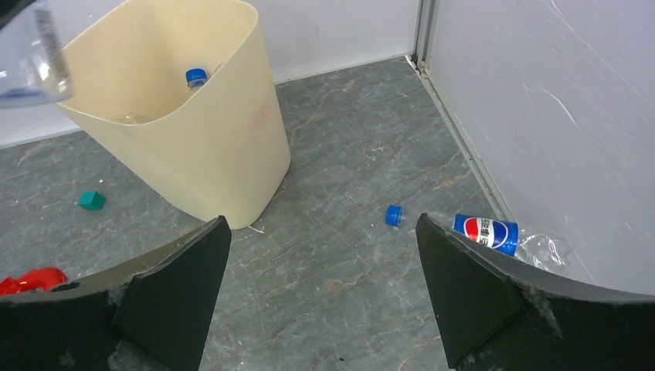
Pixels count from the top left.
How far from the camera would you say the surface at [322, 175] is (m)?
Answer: Roughly 0.563 m from the viewpoint.
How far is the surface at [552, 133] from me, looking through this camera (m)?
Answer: It's about 0.403 m away.
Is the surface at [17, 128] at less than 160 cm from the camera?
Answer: yes
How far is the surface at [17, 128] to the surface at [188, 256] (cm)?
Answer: The distance is about 85.7 cm.
